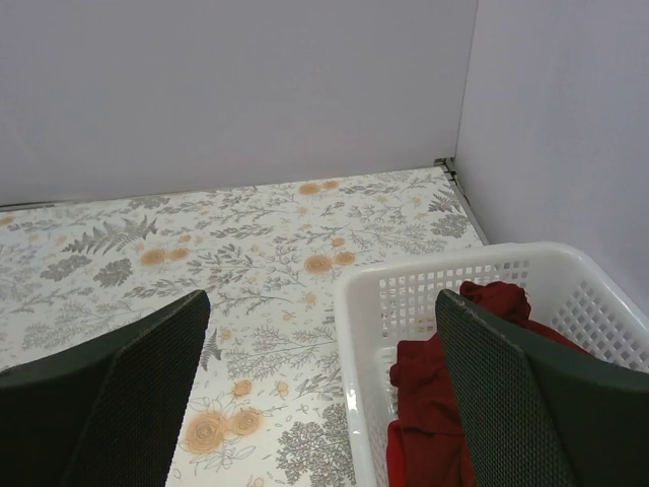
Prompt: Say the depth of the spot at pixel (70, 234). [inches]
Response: 27.0 inches

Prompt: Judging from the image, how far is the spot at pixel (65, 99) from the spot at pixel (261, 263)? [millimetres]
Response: 456 millimetres

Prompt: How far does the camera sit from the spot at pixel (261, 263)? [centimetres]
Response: 59.2 centimetres

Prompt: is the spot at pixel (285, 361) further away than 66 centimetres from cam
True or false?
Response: False

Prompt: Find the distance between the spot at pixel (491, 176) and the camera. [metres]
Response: 0.624 metres

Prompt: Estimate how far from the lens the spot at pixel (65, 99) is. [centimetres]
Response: 67.7 centimetres

